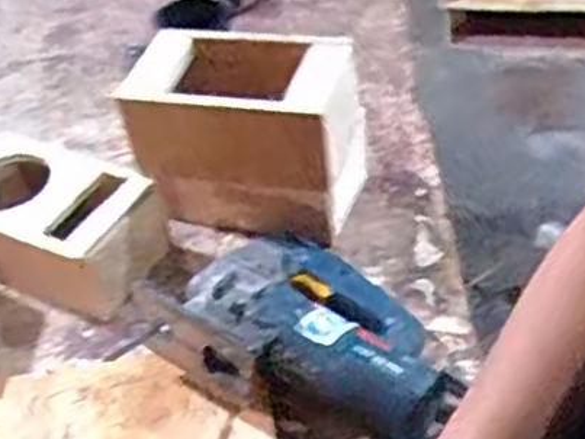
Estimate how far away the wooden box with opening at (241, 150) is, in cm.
87.0
